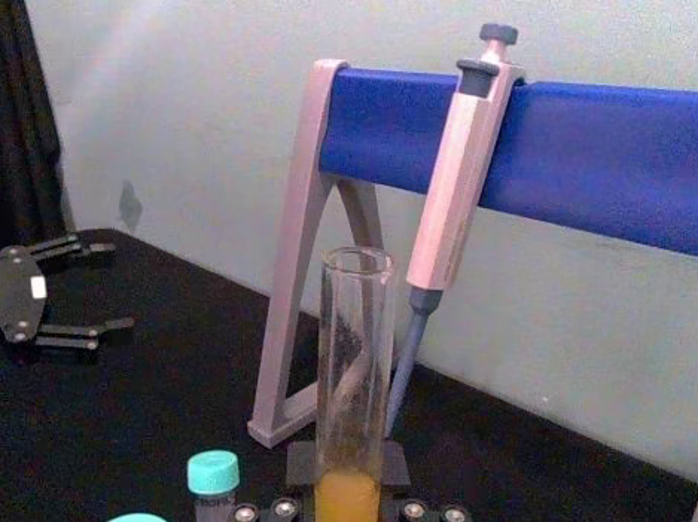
### What distance separates the spot at pixel 155,17 from the camera?
26.4 inches

### What distance separates the spot at pixel 466,394 from the camera?
19.8 inches

### What distance separates the spot at pixel 55,333 from the camera?
14.1 inches

### What distance separates the spot at pixel 268,250 from the camera?
26.1 inches

### What distance separates the spot at pixel 290,345 from the camera?
16.7 inches

### What distance separates the spot at pixel 404,26 from the camera?
18.4 inches

### Guess how far the spot at pixel 594,449 is from the lens.
17.3 inches

### Quick check: how far is the spot at pixel 466,394 from the spot at pixel 55,333?
12.8 inches

